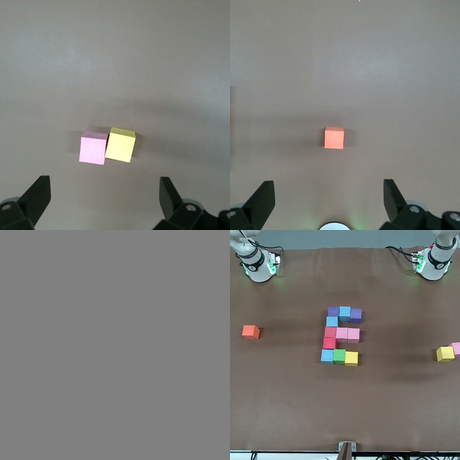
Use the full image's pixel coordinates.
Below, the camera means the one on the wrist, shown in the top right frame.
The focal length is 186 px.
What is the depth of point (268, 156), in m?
0.67
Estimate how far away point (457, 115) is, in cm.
65.6
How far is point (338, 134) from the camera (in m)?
0.60
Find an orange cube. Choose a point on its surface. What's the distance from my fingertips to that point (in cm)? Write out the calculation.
Where the fingertips would meet: pixel (329, 183), depth ≈ 16.4 cm
Orange cube: pixel (334, 138), depth ≈ 60.6 cm
Forward = object depth - fingertip depth = 60.6 - 16.4 = 44.2 cm
Right of the fingertips ≈ -1.1 cm
Down from the fingertips ≈ 1.5 cm
Distance = √(forward² + right² + down²) = √(44.2² + (-1.1)² + 1.5²) = 44.2 cm
